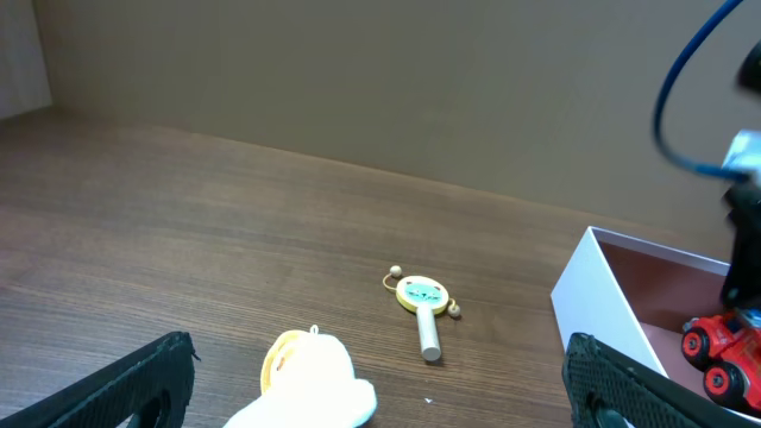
OK, so which way does the red toy fire truck need to be slid to line up with the gripper, left or right in this view? Answer: Left
If the red toy fire truck seen at [722, 337] marks the destination, how far should the wheel seen at [696, 342] travel left/right, up/down and forward/back as the camera sees it? Answer: Right by 0.1 inches, up by 0.5 inches, back by 0.9 inches
